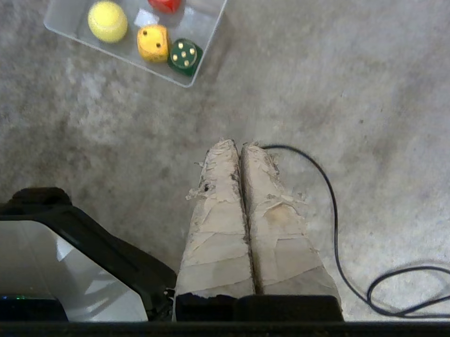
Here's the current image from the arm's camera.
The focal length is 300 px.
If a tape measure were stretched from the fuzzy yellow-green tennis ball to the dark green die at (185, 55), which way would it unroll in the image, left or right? Right
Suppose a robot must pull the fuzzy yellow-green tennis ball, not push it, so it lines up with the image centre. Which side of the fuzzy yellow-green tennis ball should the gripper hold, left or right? Right
